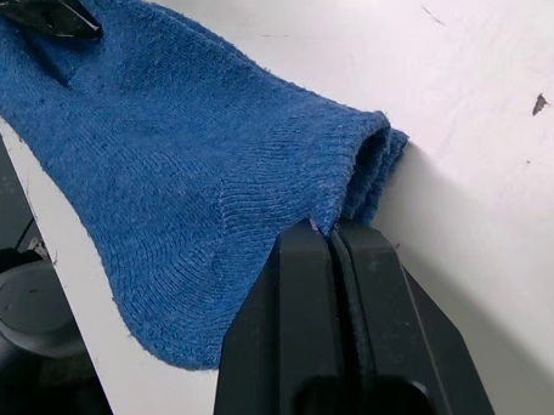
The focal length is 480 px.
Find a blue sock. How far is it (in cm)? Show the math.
Position in the image: (185, 154)
Opposite edges: (105, 269), (219, 38)
Apparent size = √((219 - 105)² + (269 - 38)²) = 258 px
Actual size ≈ 8.0 cm
Depth = focal length · actual size / apparent size = 480 · 8.0 / 258 = 14.9 cm
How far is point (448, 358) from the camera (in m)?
0.061
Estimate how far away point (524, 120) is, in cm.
13.2
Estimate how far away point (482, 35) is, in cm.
14.8
